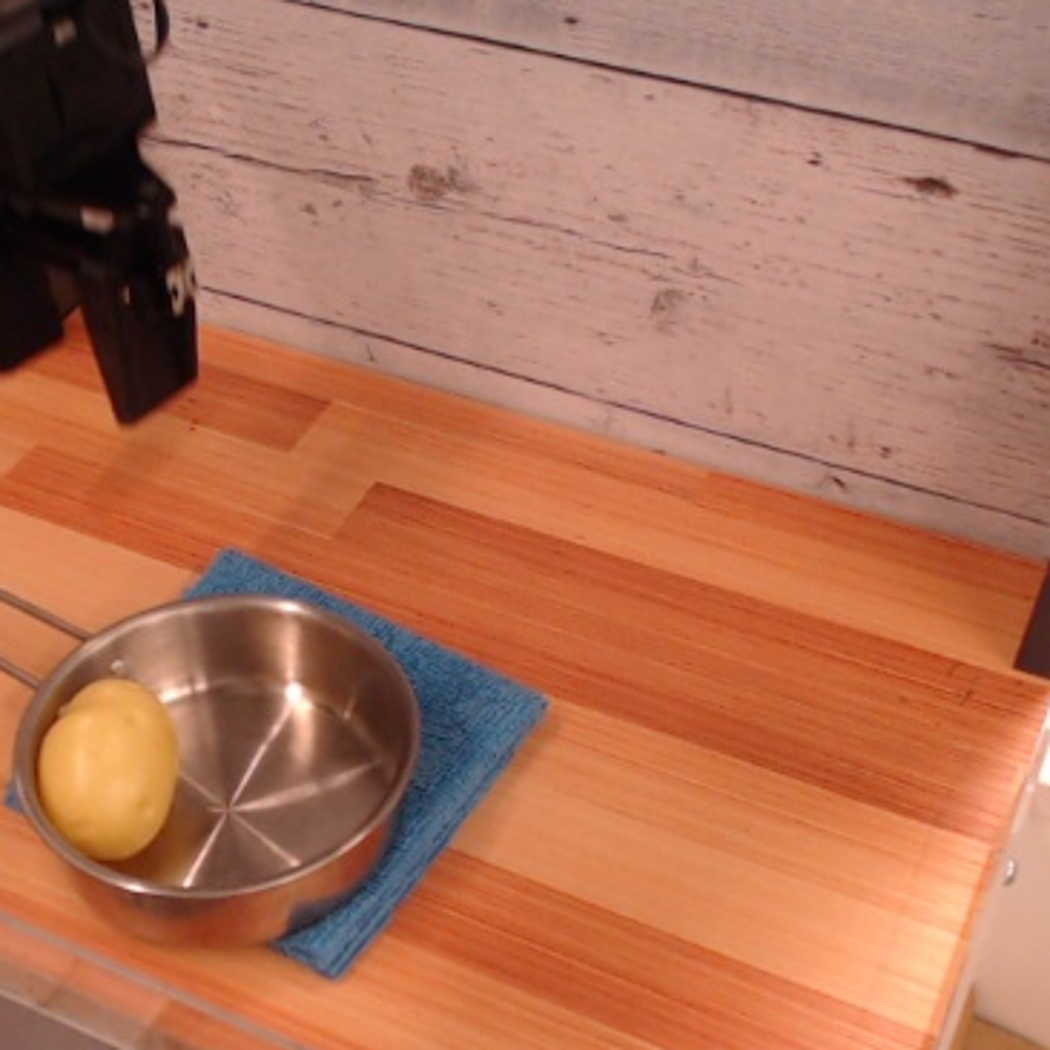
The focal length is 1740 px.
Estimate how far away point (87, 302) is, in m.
0.439
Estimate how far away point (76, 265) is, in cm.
45.1
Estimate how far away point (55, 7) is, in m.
0.418
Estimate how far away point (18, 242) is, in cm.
46.3
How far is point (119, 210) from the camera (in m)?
0.420
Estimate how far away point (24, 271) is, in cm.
49.4
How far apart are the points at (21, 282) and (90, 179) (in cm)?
6.8
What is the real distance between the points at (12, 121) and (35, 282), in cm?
8.0
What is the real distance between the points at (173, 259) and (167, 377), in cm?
4.3
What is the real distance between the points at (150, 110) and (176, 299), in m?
0.057
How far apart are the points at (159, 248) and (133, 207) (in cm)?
1.2
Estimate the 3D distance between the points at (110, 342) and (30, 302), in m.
0.067
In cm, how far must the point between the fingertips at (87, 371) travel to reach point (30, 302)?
3.0
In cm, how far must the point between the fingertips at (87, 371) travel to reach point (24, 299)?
3.0
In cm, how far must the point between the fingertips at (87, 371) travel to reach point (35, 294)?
3.1
